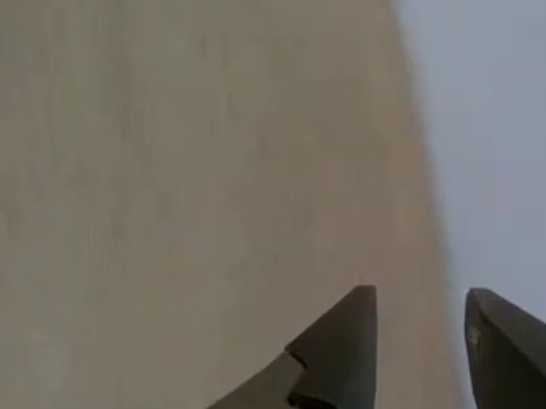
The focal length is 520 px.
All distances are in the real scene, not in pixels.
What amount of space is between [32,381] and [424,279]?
173mm

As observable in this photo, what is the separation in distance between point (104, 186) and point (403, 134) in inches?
5.22

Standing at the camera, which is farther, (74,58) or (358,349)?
(74,58)

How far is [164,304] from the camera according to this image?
0.750 feet

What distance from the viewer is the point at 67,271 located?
0.788 feet

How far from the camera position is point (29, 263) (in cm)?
24.4

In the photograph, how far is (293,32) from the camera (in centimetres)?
23.2

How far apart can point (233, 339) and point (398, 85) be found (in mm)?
129

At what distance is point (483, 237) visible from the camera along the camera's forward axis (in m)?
0.203

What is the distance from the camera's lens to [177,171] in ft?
0.773

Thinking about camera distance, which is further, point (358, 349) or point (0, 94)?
point (0, 94)

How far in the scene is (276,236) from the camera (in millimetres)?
221

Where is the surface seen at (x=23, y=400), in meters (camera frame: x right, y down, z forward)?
(-0.104, 0.084, 0.237)

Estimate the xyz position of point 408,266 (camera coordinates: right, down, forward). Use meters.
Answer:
(0.056, 0.026, 0.206)

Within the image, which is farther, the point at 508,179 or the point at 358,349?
the point at 508,179

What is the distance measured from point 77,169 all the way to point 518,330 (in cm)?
21.3

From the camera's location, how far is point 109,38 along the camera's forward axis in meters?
0.252

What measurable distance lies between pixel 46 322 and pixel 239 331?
0.085 meters

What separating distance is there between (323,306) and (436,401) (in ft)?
0.195

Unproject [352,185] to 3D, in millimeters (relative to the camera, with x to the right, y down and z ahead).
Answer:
(34, -8, 216)

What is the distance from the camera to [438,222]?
0.207 m
